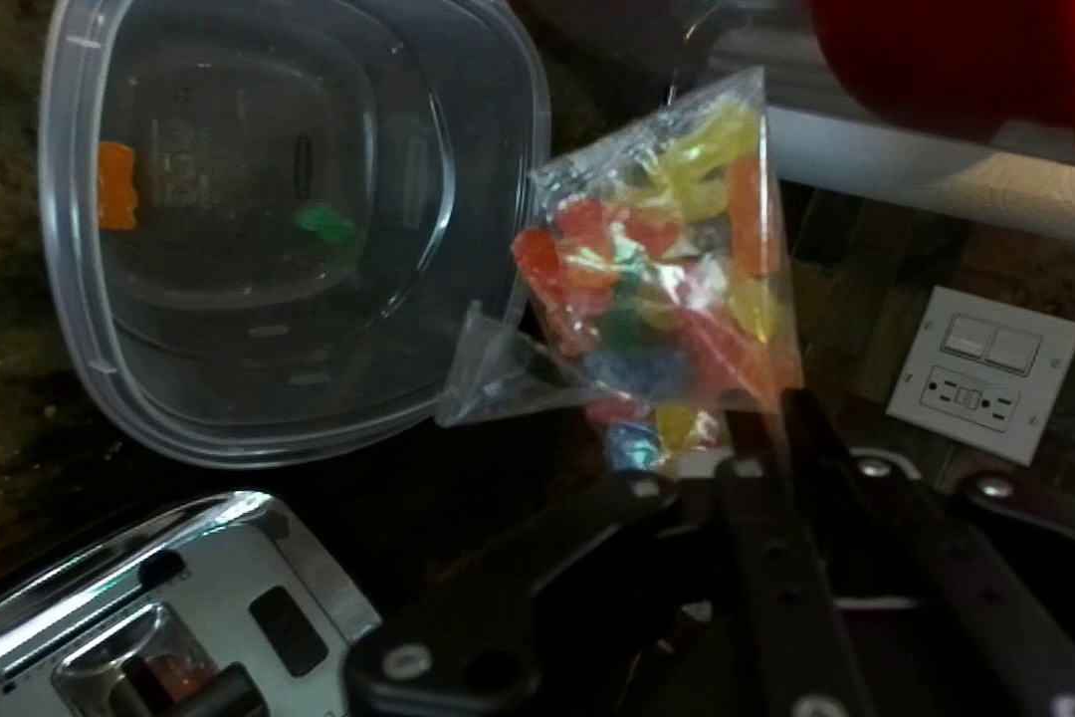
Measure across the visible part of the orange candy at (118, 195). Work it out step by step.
True size ~ 2.9 cm
Edge pixels: (118, 143), (118, 230)
Size in the image = 230 - 143 = 87 px
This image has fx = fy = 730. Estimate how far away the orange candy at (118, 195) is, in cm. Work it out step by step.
Distance = focal length * true size / size in the image = 730 * 2.9 / 87 = 24.3 cm
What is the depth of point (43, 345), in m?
0.252
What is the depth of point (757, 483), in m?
0.123
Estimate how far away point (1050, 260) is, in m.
0.564
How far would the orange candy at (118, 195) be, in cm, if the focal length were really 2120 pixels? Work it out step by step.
Distance = focal length * true size / size in the image = 2120 * 2.9 / 87 = 70.7 cm
